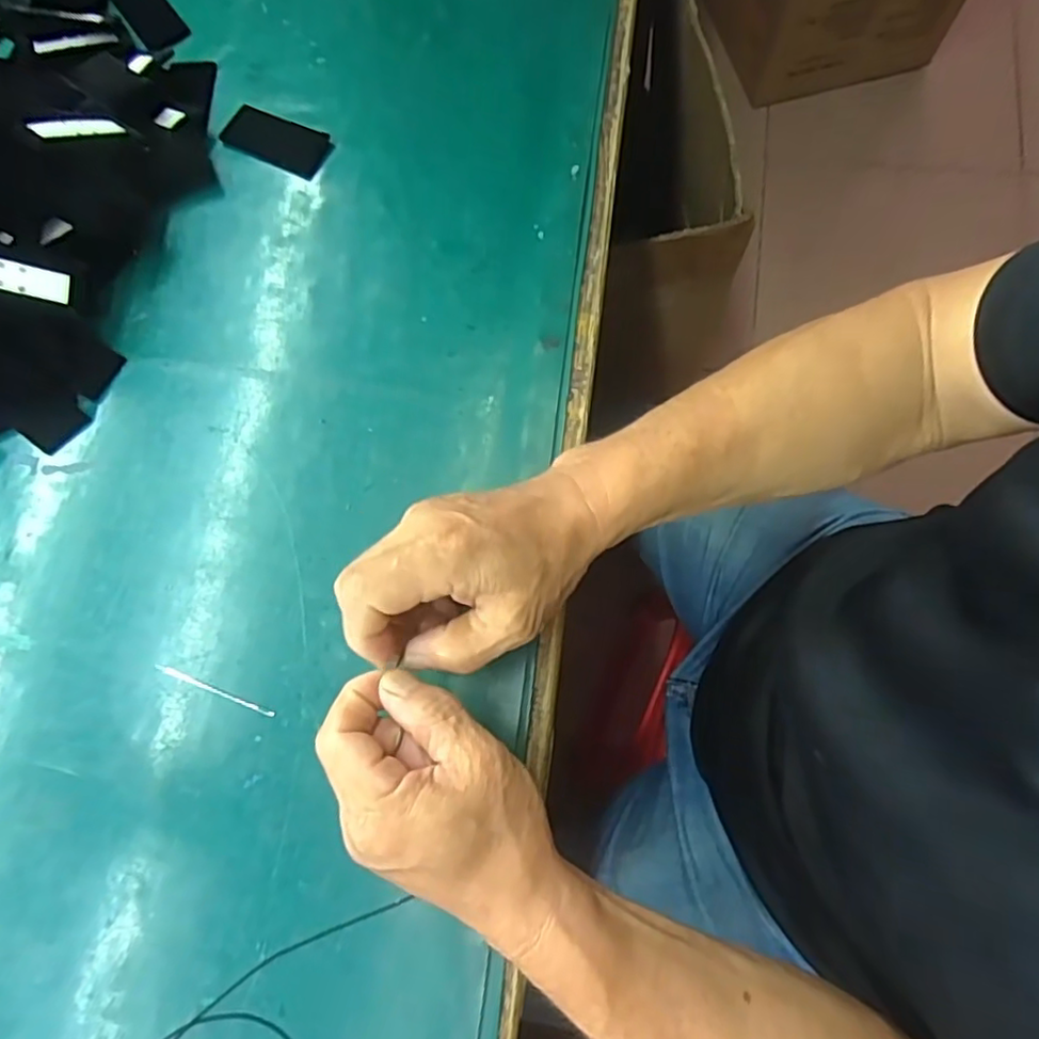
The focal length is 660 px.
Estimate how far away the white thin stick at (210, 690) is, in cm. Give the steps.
Edge pixels: (156, 666), (274, 717)
True span ≈ 7.0 cm
Span in the image = √((274 - 156)² + (717 - 666)²) = 129 px
Depth = focal length · true span / span in the image = 660 · 7.0 / 129 = 35.8 cm
